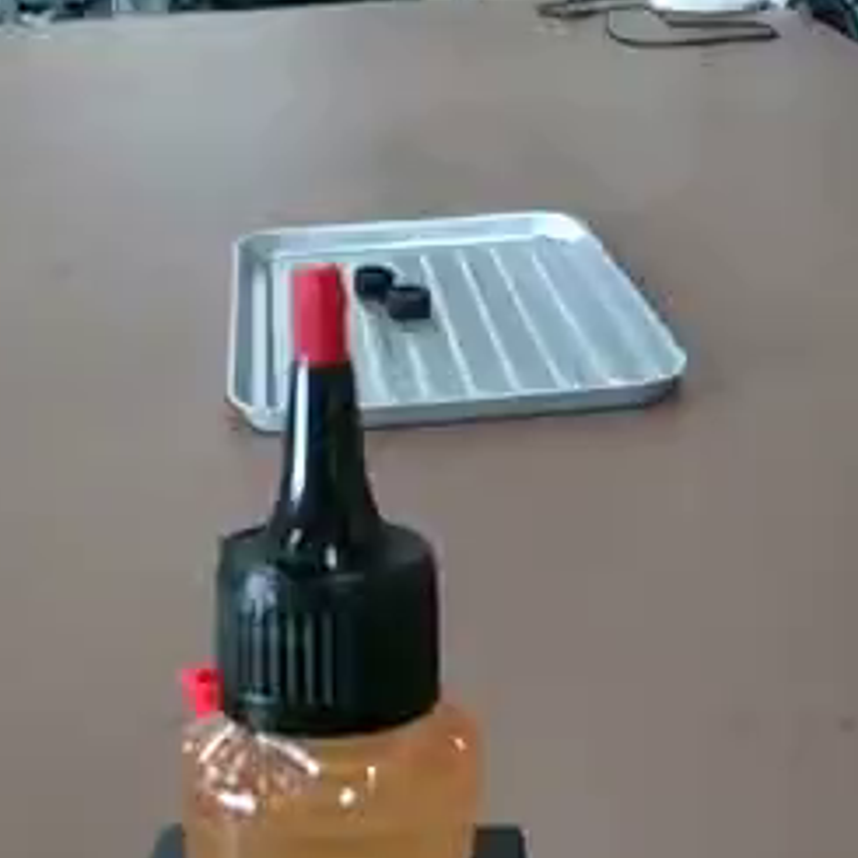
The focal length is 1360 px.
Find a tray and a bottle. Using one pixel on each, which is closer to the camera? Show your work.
Tray: pixel (541, 330), depth ≈ 64.3 cm
Bottle: pixel (330, 768), depth ≈ 12.3 cm
Comparison: 12.3 < 64.3
Closer: bottle
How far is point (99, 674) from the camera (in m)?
0.415
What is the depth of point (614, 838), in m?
0.341
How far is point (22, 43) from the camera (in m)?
1.552
